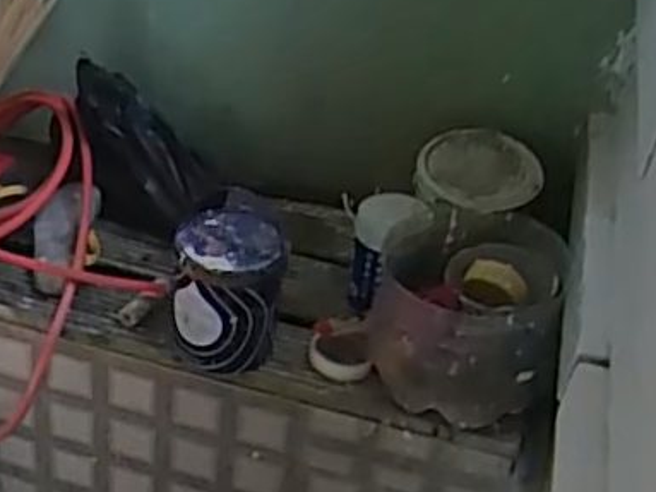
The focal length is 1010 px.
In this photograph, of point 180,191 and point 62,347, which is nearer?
point 62,347

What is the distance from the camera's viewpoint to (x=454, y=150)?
1.469 m

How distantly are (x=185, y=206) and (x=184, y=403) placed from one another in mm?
331

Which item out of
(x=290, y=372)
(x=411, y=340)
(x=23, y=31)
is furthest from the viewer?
(x=23, y=31)

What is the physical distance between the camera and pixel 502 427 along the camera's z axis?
129.2 centimetres

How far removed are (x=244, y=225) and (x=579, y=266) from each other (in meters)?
0.429

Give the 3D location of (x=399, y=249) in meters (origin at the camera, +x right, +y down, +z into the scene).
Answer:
(0.095, 0.005, 1.366)

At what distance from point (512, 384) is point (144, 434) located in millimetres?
547

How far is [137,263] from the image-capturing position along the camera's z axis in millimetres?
1541

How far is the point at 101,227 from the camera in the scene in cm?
156.8

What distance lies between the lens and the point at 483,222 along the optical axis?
4.496 feet

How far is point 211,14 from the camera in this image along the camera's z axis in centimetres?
148.0

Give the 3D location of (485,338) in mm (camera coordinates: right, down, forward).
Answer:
(185, 110, 1209)

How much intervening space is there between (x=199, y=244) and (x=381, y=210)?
266mm

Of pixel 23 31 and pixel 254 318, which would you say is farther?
pixel 23 31

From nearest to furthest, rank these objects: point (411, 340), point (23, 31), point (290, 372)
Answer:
point (411, 340), point (290, 372), point (23, 31)

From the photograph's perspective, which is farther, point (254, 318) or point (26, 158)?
point (26, 158)

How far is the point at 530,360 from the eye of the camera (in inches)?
48.74

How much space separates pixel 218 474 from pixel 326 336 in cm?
27.6

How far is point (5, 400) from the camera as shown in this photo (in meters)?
1.488

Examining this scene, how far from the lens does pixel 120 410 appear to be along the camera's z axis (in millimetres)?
1441

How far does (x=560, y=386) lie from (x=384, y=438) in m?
0.330

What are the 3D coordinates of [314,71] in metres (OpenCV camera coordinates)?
(-0.022, -0.260, 1.517)
